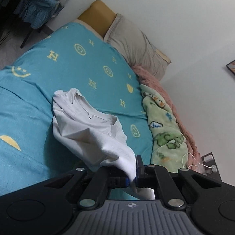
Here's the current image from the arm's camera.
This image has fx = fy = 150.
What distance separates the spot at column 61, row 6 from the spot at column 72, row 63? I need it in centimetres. 60.1 centimetres
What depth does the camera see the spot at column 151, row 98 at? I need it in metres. 0.974 metres
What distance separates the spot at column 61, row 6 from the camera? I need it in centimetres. 77.1 centimetres
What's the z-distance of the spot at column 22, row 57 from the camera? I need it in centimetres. 43.1 centimetres
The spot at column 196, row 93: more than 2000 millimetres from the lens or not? no
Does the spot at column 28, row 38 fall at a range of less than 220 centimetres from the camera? yes
